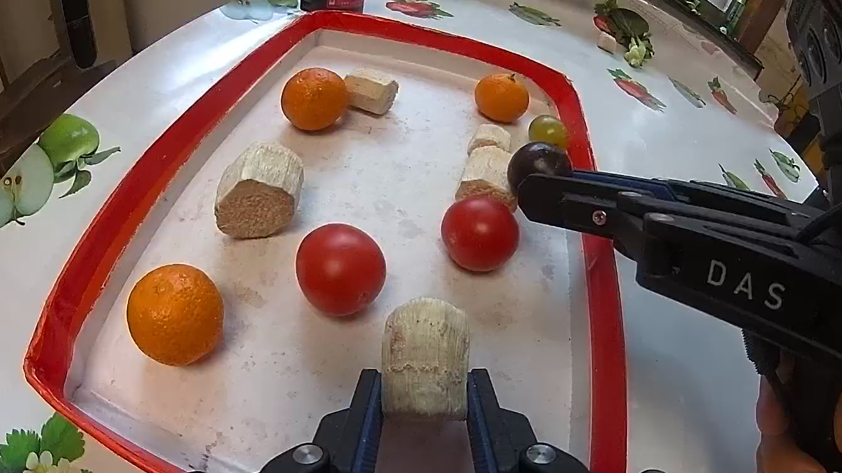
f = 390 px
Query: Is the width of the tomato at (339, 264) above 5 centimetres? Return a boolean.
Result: False
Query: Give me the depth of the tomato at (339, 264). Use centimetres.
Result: I'd estimate 12.4 centimetres.
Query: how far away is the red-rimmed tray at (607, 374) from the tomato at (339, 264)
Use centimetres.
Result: Estimated: 10.4 centimetres.
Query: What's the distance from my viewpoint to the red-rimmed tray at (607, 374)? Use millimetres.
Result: Somewhere near 130 millimetres.
